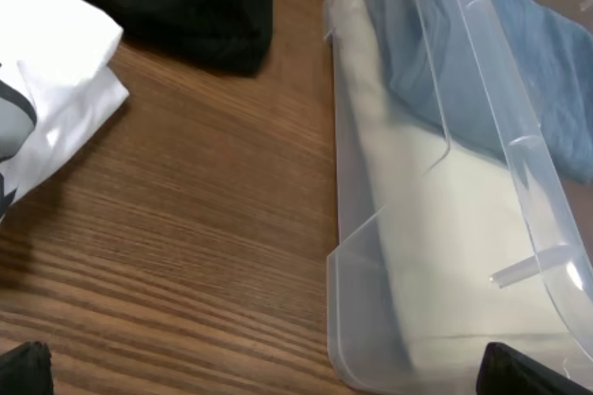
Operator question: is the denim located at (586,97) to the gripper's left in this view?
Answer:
No
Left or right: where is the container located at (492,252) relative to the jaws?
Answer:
Right for the container located at (492,252).
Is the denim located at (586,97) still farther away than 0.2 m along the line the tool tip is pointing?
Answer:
Yes
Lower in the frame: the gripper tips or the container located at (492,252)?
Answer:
In the frame, the gripper tips appear lower than the container located at (492,252).
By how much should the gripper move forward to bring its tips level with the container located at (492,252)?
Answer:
About 62 mm along the axis.
